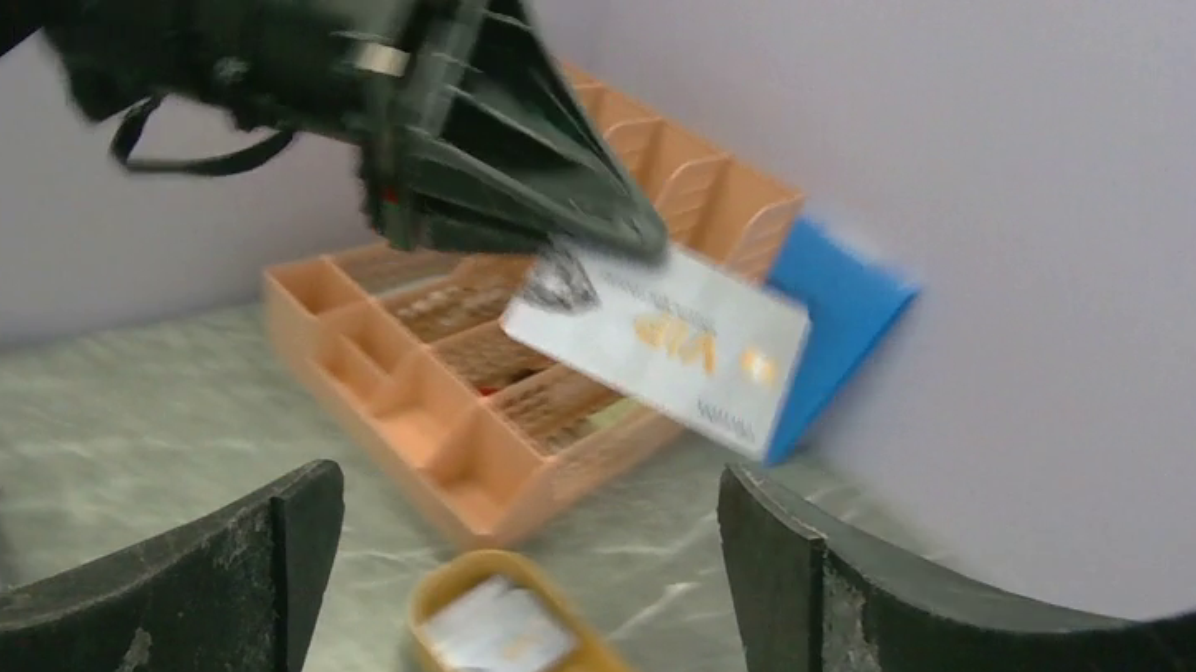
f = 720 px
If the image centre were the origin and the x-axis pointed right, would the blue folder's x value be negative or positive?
positive

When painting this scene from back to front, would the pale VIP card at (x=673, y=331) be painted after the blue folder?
yes

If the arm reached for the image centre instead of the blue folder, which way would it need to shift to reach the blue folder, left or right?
right

